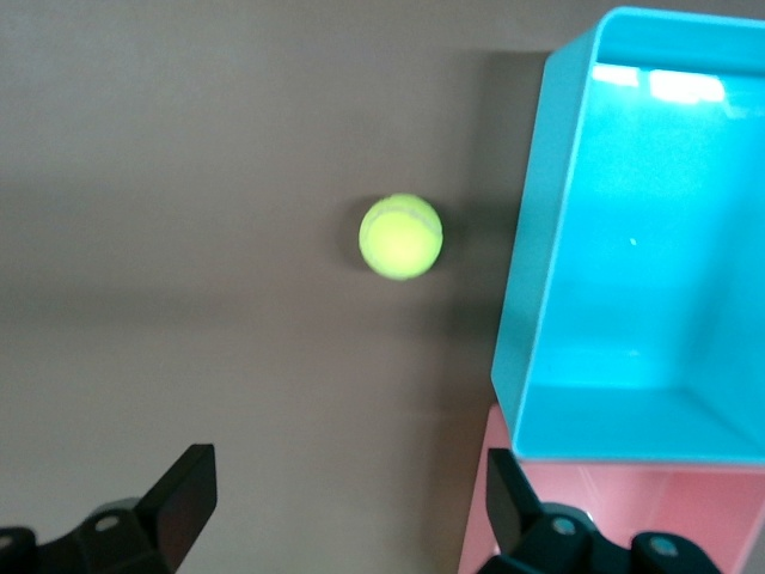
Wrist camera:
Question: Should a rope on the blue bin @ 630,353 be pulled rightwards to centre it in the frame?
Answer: no

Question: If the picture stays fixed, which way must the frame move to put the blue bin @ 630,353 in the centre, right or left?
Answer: right

